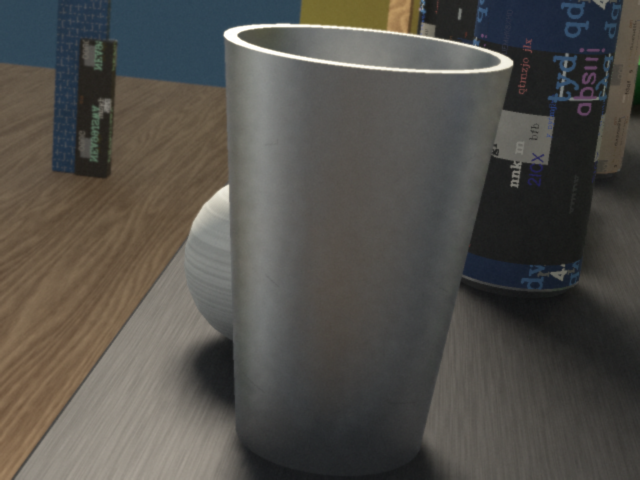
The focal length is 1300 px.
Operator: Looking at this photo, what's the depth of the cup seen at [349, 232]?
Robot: 0.311 m
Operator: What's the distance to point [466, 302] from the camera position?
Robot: 0.483 m
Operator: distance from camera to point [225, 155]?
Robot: 4.068 m
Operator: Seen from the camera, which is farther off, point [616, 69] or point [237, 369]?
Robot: point [616, 69]
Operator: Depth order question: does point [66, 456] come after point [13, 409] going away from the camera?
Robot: no
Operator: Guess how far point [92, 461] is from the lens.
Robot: 0.331 m
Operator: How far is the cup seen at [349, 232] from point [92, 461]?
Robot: 0.090 m
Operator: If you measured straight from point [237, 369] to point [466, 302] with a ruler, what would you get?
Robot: 0.158 m
